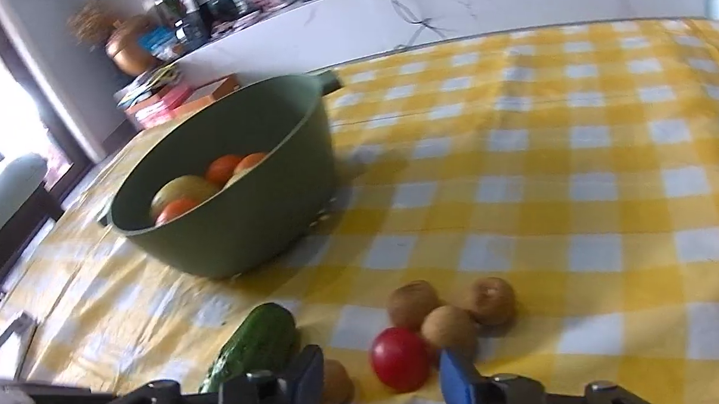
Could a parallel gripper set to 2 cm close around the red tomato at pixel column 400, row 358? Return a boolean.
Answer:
false
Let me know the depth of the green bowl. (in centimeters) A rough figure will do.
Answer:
27 cm
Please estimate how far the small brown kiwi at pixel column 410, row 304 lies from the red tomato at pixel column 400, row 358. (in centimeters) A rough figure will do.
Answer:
3 cm
